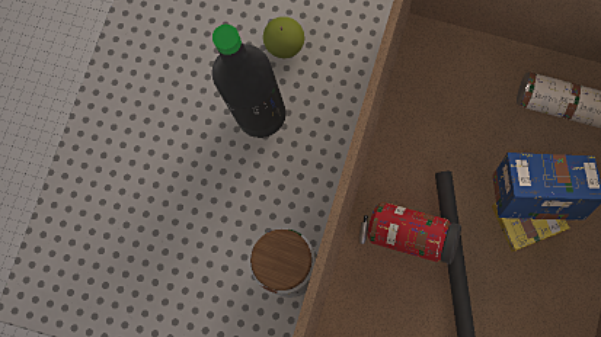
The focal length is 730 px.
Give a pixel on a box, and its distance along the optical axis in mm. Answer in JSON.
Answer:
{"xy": [547, 186], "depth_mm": 948}

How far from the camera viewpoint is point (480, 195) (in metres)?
1.06

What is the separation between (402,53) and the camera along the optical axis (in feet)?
3.67

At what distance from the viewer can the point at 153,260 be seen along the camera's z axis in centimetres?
108.3

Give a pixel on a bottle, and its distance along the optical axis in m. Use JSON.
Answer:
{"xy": [248, 84], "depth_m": 0.909}

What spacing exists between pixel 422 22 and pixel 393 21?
9.55 inches

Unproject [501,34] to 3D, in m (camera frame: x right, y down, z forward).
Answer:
(0.308, -0.206, 1.101)

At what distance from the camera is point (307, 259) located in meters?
0.93

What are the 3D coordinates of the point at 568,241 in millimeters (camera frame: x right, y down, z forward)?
(387, 106, 1037)

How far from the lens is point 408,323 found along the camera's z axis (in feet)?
3.38

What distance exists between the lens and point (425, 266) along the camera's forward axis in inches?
41.19

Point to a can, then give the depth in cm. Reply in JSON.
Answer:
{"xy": [566, 99], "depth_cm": 102.9}

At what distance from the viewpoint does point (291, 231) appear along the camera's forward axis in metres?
0.94

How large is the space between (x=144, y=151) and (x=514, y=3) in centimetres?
58.1

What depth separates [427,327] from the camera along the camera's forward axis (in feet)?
3.37
